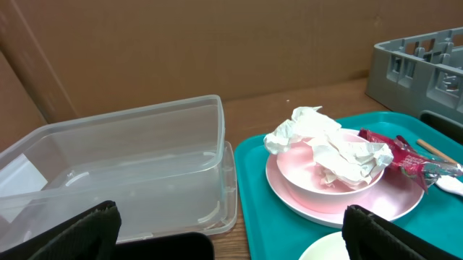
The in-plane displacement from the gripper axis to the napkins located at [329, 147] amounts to 11.3 centimetres to the right and 6.5 centimetres down.
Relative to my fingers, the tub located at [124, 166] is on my left.
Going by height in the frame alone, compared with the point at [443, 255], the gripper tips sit higher.
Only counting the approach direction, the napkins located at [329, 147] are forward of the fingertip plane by 16.5 centimetres.
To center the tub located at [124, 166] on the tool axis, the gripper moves 20.0 centimetres to the left and 17.8 centimetres down.
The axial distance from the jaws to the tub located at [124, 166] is 28.8 centimetres.
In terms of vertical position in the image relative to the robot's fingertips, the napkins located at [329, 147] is further up.
